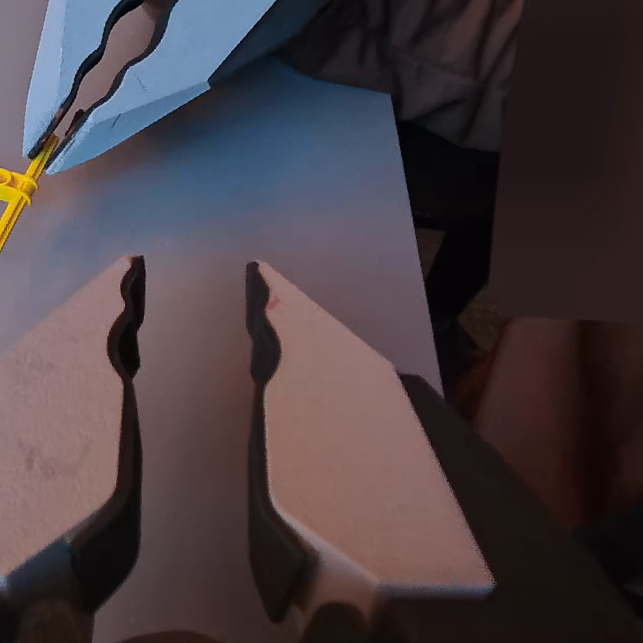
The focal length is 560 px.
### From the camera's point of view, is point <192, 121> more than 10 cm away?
Yes

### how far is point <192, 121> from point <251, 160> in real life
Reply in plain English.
Measured point to point, point <251, 160> and point <192, 121> are 3 cm apart.

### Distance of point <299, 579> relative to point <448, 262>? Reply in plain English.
The estimated distance from point <299, 579> to point <448, 262> is 42 cm.

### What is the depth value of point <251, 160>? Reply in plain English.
From where the picture was taken, point <251, 160> is about 25 cm away.

